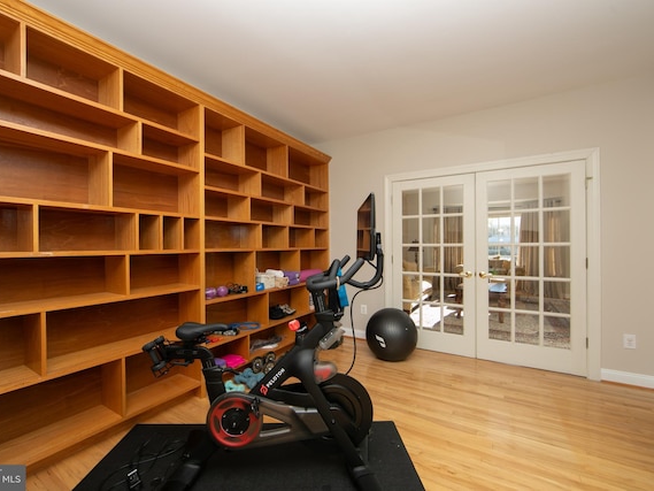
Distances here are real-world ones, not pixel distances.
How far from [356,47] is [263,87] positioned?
0.91 metres

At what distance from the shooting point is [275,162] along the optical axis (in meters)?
3.24

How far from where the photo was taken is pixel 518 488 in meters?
1.47

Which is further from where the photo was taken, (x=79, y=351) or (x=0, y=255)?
(x=79, y=351)

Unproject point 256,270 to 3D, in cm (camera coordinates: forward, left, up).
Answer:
(312, 76, -27)

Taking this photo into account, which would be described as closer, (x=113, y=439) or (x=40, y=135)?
(x=40, y=135)

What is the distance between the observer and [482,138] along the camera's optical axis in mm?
3084

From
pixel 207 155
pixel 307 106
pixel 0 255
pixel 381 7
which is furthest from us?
pixel 307 106

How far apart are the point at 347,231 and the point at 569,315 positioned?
238 cm

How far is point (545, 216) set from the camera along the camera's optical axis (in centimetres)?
288

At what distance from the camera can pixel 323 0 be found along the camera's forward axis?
166 centimetres

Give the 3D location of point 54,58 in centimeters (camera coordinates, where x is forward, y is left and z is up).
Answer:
(166, 162, 111)

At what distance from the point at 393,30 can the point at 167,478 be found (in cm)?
291

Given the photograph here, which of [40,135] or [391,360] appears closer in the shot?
[40,135]

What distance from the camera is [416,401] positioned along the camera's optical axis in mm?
2265

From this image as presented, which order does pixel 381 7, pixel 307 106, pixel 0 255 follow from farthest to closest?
pixel 307 106, pixel 381 7, pixel 0 255

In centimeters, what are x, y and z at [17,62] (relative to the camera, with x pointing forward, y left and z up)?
(140, 156, 92)

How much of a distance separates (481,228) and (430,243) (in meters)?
0.52

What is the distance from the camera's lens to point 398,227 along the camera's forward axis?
3535mm

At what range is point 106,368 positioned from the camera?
184cm

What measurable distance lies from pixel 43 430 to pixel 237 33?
2.69 meters

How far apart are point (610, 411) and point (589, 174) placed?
6.24 feet

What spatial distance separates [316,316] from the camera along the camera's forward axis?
1.59m
